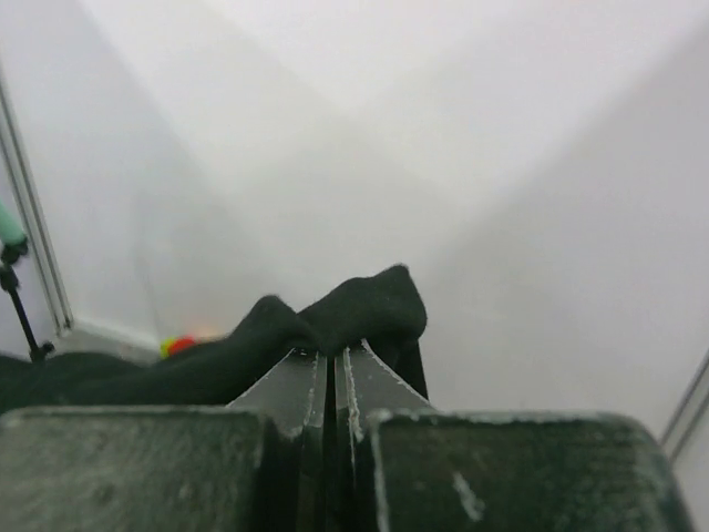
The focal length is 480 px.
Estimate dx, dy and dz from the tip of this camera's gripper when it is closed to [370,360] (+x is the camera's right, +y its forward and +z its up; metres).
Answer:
(0.010, -0.047, -0.003)

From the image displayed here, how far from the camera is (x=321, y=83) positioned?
65.9 centimetres

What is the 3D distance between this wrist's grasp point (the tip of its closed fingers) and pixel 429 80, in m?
0.543

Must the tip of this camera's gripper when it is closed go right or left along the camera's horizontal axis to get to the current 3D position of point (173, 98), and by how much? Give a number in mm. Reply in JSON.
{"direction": "left", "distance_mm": 276}

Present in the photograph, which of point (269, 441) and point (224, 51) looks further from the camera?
point (224, 51)

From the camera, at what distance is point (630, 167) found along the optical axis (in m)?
0.590

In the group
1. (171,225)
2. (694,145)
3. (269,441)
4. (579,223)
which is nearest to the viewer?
(269,441)

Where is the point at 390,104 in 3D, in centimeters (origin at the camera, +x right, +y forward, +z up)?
(4.8, 64.4, 21.6)

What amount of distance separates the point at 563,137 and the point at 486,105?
4.00 inches

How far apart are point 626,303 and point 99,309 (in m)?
0.991

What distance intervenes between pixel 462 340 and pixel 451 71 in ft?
1.324

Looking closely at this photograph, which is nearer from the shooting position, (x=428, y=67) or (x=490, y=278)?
(x=428, y=67)

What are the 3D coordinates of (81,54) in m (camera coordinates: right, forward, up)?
(-0.438, 0.747, 0.338)

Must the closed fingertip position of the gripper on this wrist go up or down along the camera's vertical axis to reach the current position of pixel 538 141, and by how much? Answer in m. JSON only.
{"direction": "up", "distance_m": 0.174}

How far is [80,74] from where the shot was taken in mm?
765

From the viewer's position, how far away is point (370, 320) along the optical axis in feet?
0.422

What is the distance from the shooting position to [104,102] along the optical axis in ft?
2.543

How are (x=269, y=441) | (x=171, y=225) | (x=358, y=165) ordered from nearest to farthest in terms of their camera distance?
(x=269, y=441) < (x=358, y=165) < (x=171, y=225)

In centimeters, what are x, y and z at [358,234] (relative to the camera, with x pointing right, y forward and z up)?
(0.5, 74.3, 4.9)

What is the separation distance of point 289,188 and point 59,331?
696 mm

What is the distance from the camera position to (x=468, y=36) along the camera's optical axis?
582 millimetres

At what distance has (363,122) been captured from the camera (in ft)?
2.184

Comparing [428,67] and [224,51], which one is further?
[224,51]

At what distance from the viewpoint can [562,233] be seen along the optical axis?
0.650 metres

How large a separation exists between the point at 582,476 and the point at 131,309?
1068 mm

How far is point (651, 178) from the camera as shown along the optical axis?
0.589 meters

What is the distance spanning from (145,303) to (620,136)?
865 mm
